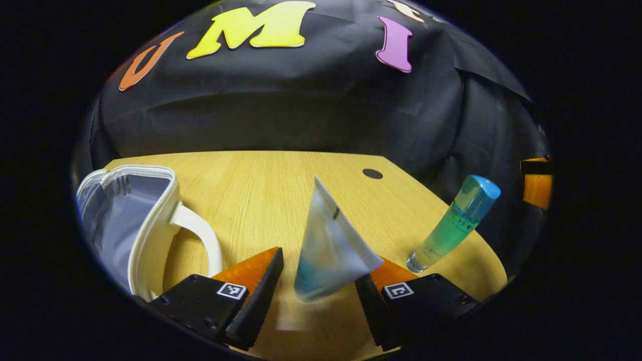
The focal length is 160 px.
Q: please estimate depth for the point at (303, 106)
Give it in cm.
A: approximately 36.2 cm
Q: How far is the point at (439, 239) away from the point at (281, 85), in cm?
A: approximately 44.2 cm
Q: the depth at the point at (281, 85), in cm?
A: approximately 31.5 cm
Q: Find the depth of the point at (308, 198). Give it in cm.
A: approximately 25.2 cm
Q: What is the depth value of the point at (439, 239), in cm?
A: approximately 11.5 cm
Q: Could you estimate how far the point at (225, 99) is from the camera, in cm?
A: approximately 29.7 cm
